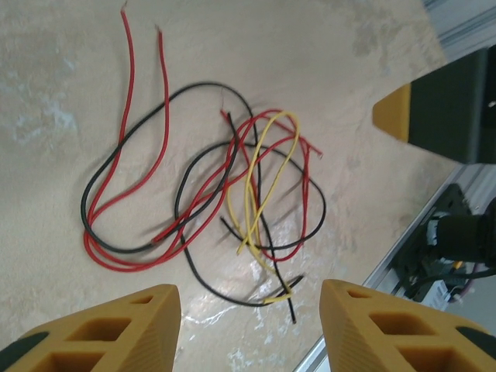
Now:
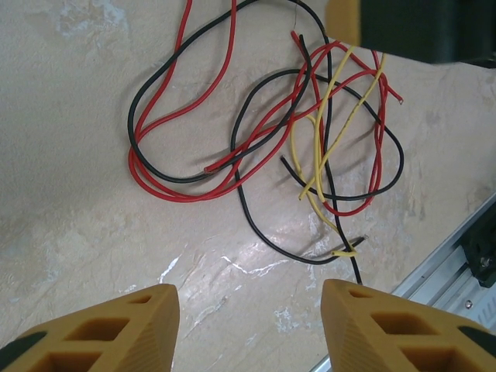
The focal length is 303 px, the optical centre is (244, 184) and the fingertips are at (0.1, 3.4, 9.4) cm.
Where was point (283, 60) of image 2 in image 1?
[215, 135]
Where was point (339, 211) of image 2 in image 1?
[276, 258]
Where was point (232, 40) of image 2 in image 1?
[167, 126]
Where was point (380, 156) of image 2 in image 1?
[307, 206]
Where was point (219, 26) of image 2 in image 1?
[156, 116]
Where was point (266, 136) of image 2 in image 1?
[206, 201]
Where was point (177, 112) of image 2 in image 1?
[124, 193]
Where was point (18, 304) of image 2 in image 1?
out of view
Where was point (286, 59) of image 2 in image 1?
[218, 133]
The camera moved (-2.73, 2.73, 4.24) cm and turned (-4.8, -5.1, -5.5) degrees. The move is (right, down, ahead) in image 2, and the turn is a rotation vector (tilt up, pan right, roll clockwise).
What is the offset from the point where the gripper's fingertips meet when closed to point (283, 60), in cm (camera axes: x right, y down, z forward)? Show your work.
In image 1: (215, 135)
Lens distortion: small
With the camera's turn undone = (215, 135) rotated by (4.8, 5.1, 5.5) degrees = (248, 107)
Shift in y = 107 - 60 = 47 px
Pixels from centre = 107 - 184 = -77 px
Depth = (focal length · move down - pixels from centre · move ahead) / shift = (303 · 2.73 - (-77) · 4.24) / 47 = (827.19 - (-326.48)) / 47 = 1153.67 / 47 = 24.5 cm
Right of the camera = (x - centre x) · depth / focal length = (283 - 244) · 24.5 / 303 = 3.2 cm
Down from the camera = (y - centre y) · depth / focal length = (60 - 184) · 24.5 / 303 = -10.0 cm
From the fingertips = (right, down, depth) - fingertips = (3.2, -10.0, 24.5) - (0.1, 3.4, 9.4) = (3.1, -13.4, 15.1) cm
Between the fingers? no
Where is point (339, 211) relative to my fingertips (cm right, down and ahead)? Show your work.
In image 1: (276, 258)
Lens distortion: small
With the camera's turn undone = (276, 258) rotated by (4.8, 5.1, 5.5) degrees = (297, 236)
Shift in x = 297 - 339 = -42 px
Pixels from centre = 297 - 244 = 53 px
Depth = (focal length · move right - pixels from centre · move ahead) / shift = (303 · (-2.73) - 53 · 4.24) / (-42) = (-827.19 - 224.72) / (-42) = -1051.91 / (-42) = 25.0 cm
Right of the camera = (x - centre x) · depth / focal length = (339 - 244) · 25.0 / 303 = 7.8 cm
Down from the camera = (y - centre y) · depth / focal length = (211 - 184) · 25.0 / 303 = 2.2 cm
From the fingertips = (right, down, depth) - fingertips = (7.8, 2.2, 25.0) - (0.1, 3.4, 9.4) = (7.7, -1.2, 15.6) cm
Between the fingers? no
